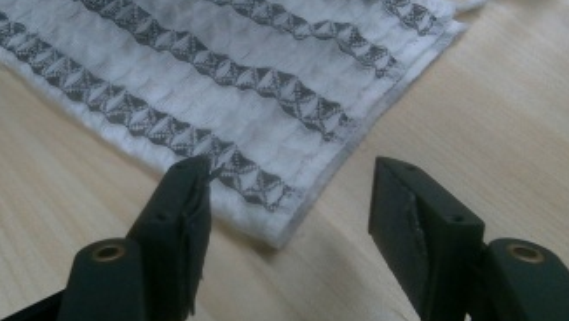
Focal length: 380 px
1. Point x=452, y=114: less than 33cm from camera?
yes
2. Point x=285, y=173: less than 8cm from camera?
no
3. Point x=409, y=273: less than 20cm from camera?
yes
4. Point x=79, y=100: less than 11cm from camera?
no
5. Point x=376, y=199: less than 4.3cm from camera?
no
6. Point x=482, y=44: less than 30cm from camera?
yes
